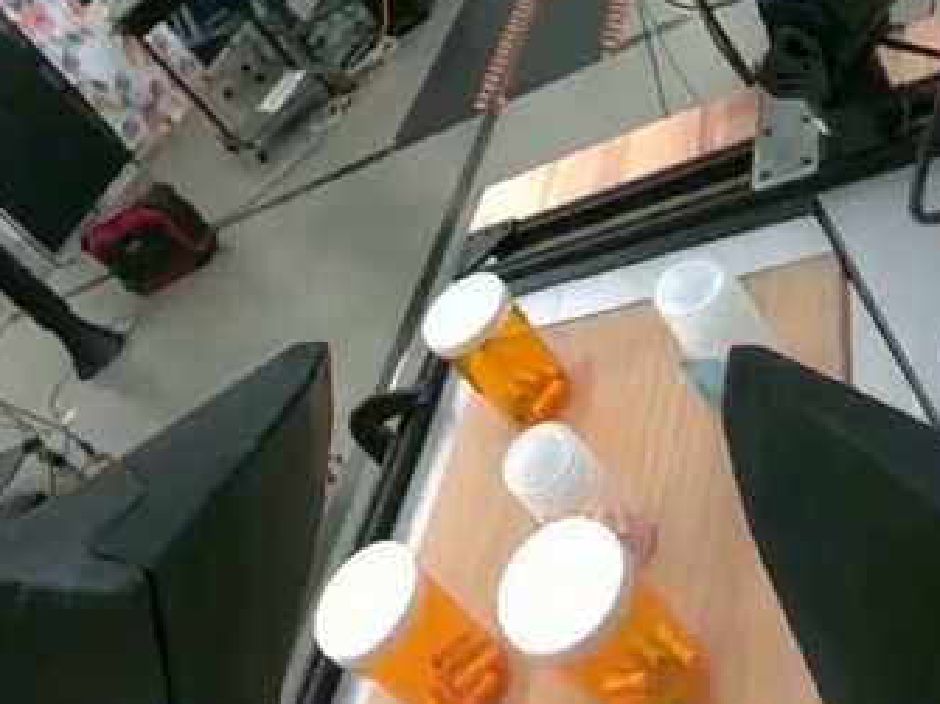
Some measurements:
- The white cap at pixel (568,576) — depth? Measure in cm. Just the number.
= 27.8
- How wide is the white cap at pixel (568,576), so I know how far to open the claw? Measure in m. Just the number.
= 0.045
